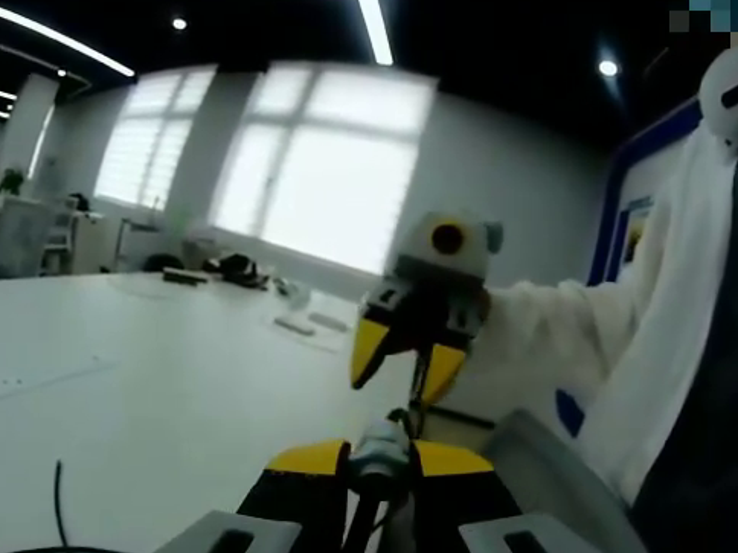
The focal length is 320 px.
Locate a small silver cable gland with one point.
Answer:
[378,447]

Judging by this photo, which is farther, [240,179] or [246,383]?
[240,179]

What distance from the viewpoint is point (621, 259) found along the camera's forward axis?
1686 mm

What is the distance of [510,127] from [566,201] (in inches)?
29.18

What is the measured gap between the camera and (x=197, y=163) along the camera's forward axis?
8.701 ft

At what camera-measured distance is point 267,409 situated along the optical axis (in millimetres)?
556

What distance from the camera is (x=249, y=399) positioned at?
564 mm

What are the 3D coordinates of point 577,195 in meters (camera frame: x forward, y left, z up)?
(2.137, -1.650, 0.671)

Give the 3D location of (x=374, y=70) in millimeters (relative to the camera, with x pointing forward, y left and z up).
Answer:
(2383, -35, 1781)

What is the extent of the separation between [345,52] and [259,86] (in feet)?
2.784

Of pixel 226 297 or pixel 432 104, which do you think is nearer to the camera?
pixel 226 297

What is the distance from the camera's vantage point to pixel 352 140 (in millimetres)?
2436

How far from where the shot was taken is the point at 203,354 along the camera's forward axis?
0.684 m

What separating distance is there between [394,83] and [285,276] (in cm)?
185.7

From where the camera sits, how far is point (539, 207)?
86.65 inches

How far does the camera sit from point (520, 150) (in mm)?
2205

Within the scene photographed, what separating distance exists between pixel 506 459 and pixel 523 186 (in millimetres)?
2371

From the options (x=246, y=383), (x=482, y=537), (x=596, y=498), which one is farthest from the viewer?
(x=246, y=383)
